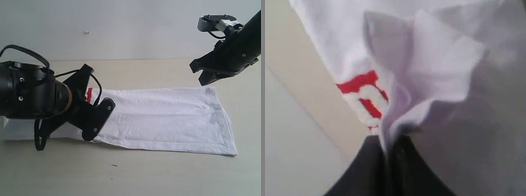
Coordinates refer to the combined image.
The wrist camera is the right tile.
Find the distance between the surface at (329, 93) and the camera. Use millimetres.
381
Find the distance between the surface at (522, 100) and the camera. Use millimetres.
147
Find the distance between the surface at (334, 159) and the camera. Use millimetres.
528
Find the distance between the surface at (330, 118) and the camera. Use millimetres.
437
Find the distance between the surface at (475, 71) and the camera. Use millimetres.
135
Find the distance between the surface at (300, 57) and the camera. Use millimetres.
357
